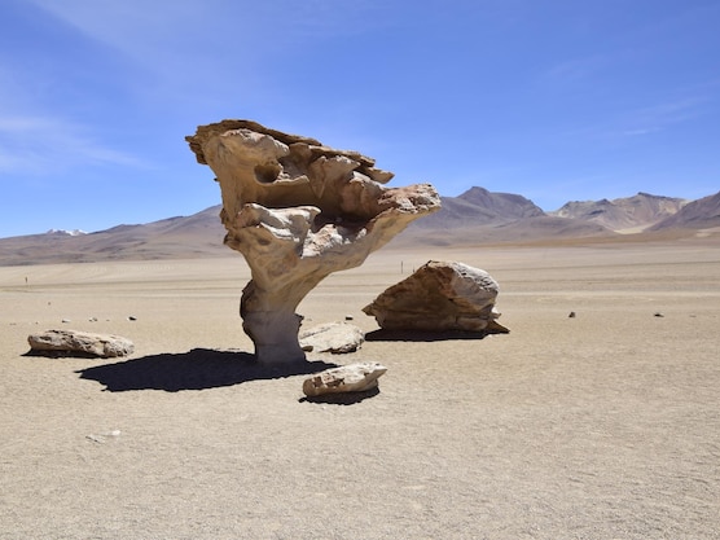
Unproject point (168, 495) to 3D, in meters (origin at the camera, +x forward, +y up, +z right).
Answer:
(4.99, -1.77, -1.50)

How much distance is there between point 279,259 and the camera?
9750mm

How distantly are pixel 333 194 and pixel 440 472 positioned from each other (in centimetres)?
660

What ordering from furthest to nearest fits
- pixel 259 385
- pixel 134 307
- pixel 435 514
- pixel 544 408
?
pixel 134 307, pixel 259 385, pixel 544 408, pixel 435 514

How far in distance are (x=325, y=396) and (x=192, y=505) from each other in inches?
138

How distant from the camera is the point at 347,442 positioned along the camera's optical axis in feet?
20.8

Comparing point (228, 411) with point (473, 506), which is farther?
point (228, 411)

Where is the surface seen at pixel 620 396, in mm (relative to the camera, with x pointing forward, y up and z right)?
(8083, -1612, 3315)

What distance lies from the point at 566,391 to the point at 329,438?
3646mm

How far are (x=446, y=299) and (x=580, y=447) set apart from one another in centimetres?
796

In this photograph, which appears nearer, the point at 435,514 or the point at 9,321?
the point at 435,514

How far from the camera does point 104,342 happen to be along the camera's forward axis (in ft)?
38.8

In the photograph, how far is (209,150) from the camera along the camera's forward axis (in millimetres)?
10235

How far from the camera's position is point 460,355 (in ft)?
37.7

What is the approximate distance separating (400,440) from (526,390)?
9.44ft

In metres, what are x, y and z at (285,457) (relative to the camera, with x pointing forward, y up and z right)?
(5.86, -1.74, -0.69)

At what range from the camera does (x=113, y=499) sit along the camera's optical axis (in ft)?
16.1

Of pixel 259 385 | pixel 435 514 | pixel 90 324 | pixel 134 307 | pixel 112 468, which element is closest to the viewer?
pixel 435 514

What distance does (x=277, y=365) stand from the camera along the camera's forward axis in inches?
409

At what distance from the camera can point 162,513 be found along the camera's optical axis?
4.64 meters

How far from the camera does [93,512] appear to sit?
15.3ft

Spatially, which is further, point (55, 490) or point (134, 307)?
point (134, 307)

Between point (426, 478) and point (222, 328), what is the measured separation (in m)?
11.9
